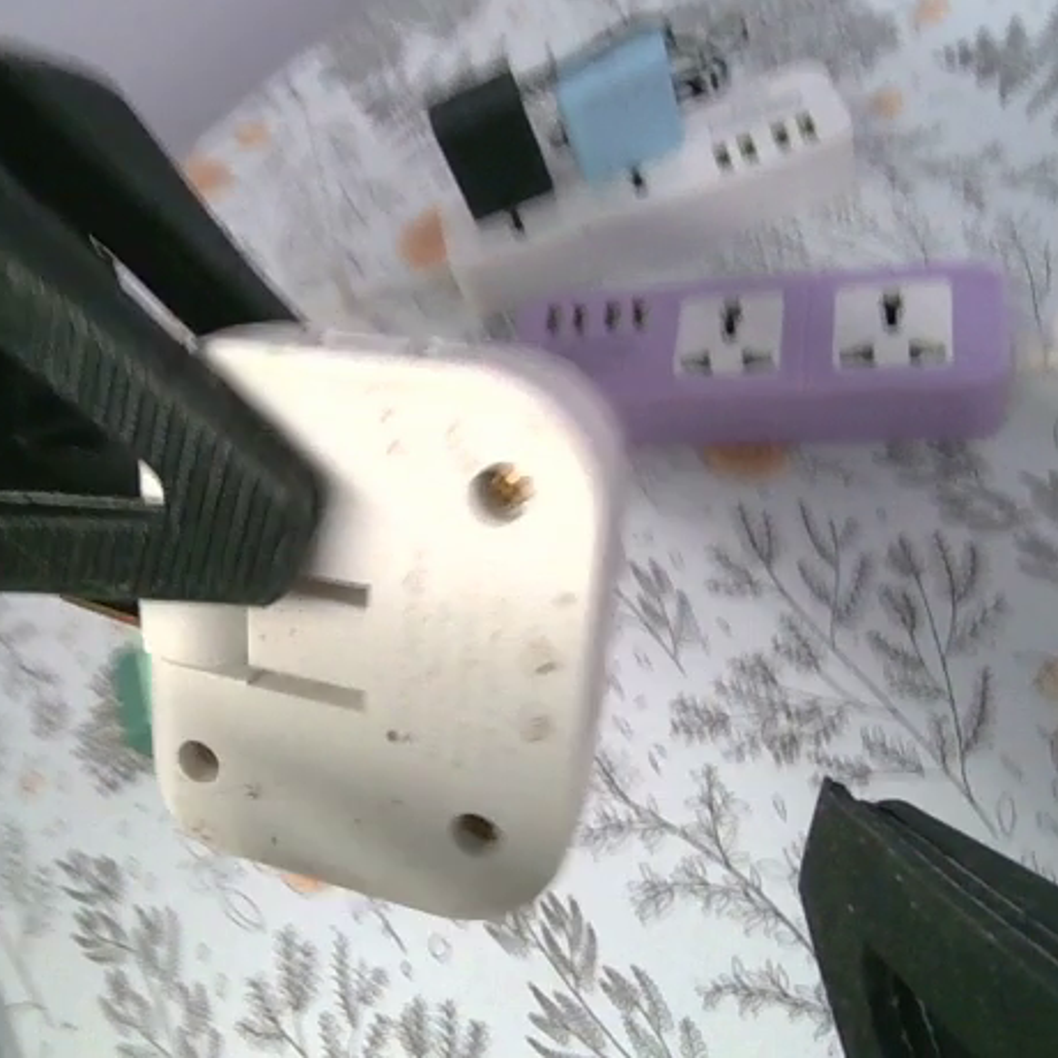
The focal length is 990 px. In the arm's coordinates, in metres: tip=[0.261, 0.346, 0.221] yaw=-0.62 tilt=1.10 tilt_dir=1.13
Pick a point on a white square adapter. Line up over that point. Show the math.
White square adapter: pixel (373, 707)
Spot straight below the gripper: (471, 909)
Error right in the image ≈ -0.005 m
Error up in the image ≈ 0.017 m
Image right, in the arm's axes = (cos(yaw), sin(yaw)) = (cos(-0.62), sin(-0.62)) = (0.814, -0.581)
Image up, in the arm's axes = (-sin(yaw), cos(yaw)) = (0.581, 0.814)
Move = error right × image right + error up × image up = -0.005 × (0.814, -0.581) + 0.017 × (0.581, 0.814) = (0.006, 0.017) m
Target = tip + move = (0.261, 0.346) + (0.006, 0.017) = (0.267, 0.363) m
Length of the move = √(0.006² + 0.017²) = 0.018 m
Lined up before moving (within 0.02 m)? 0.018 < 0.02, so yes
